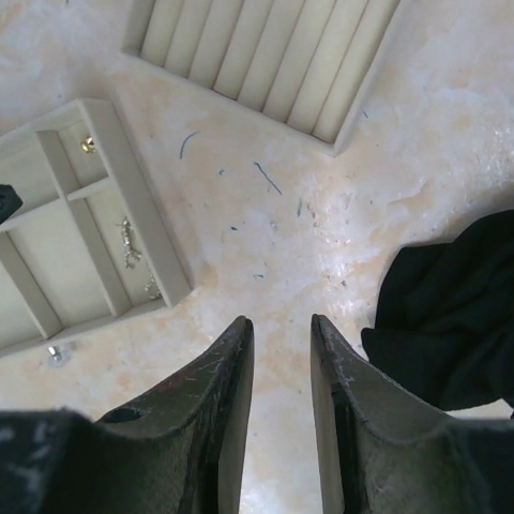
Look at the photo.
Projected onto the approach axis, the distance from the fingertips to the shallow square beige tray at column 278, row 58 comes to 0.16 m.
